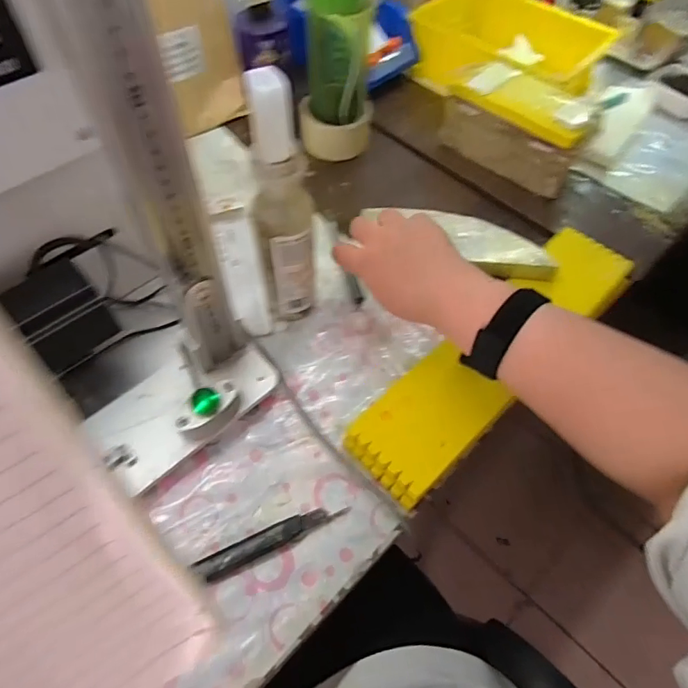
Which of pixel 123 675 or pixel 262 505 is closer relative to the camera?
pixel 123 675

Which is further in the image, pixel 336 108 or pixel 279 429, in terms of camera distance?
pixel 336 108

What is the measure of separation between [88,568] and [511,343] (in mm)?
289

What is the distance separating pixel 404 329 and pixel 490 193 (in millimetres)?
229

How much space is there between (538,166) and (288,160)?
0.343m

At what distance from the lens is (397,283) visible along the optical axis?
394 millimetres

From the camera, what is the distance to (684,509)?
10.40 inches

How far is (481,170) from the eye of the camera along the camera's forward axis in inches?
23.56

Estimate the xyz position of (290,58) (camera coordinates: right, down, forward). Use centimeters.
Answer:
(-7.2, -38.1, 64.7)

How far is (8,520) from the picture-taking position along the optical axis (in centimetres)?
13.3

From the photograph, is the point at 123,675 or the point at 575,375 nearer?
the point at 123,675

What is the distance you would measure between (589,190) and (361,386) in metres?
0.383

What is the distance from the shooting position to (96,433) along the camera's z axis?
0.396m

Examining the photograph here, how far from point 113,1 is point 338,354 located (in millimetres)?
331

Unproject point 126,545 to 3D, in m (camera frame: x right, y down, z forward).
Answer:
(-0.069, 0.064, 0.154)

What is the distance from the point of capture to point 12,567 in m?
0.139

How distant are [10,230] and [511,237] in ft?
1.447

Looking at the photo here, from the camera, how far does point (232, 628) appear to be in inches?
13.75

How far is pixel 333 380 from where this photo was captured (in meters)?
0.463

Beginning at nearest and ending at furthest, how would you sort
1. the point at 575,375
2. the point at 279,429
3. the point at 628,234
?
the point at 575,375 < the point at 279,429 < the point at 628,234

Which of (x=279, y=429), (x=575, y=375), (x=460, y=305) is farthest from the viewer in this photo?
(x=279, y=429)

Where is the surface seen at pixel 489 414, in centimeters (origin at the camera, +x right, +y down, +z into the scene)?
(12.3, 6.0, 41.1)

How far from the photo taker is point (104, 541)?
0.495 feet
